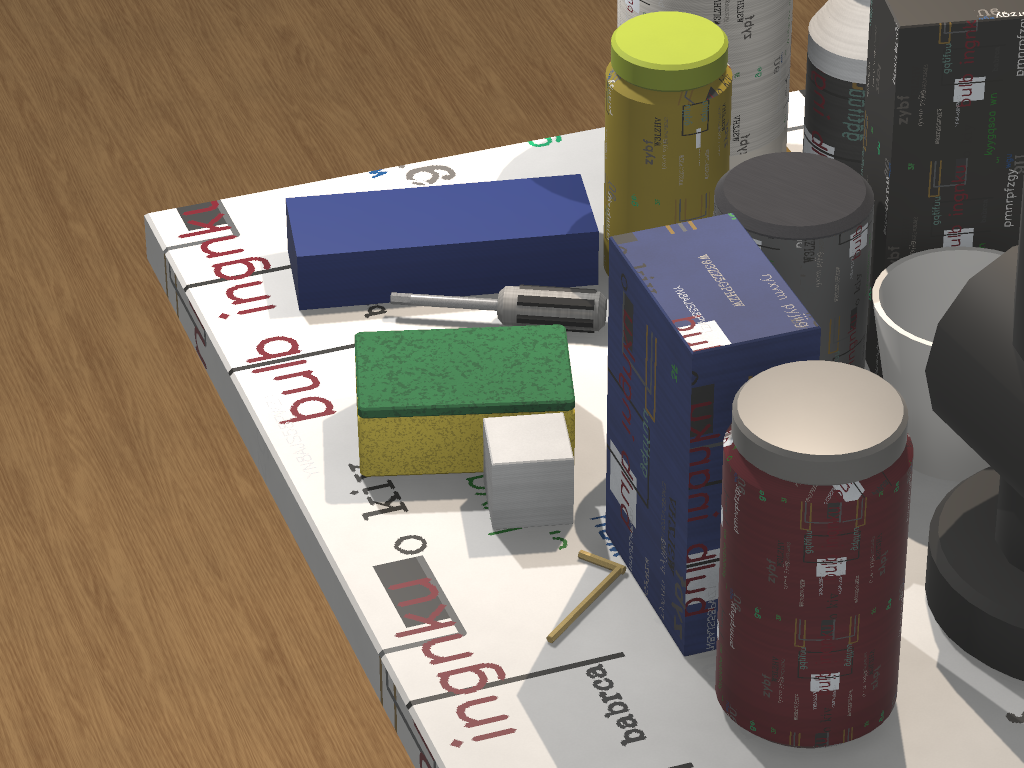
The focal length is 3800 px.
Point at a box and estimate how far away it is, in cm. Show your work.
Pixel: (681, 397)
Edge pixels: (710, 650), (715, 216)
Size in the image = √((715 − 710)² + (650 − 216)²) = 434 px
True size ≈ 18.8 cm
Depth = focal length × true size / size in the image = 3800 × 18.8 / 434 = 164.6 cm
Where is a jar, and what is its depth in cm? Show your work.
Pixel: (664, 122)
Edge pixels: (605, 143), (729, 144)
Size in the image = √((729 − 605)² + (144 − 143)²) = 124 px
True size ≈ 6.0 cm
Depth = focal length × true size / size in the image = 3800 × 6.0 / 124 = 183.9 cm
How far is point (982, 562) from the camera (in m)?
1.647
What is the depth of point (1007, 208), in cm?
177.2
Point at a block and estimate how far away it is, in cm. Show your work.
Pixel: (441, 240)
Edge pixels: (288, 254), (597, 228)
Size in the image = √((597 − 288)² + (254 − 228)²) = 310 px
True size ≈ 15.3 cm
Depth = focal length × true size / size in the image = 3800 × 15.3 / 310 = 187.5 cm
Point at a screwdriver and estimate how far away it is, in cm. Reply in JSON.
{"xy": [528, 306], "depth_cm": 184.9}
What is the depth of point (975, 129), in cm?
174.4
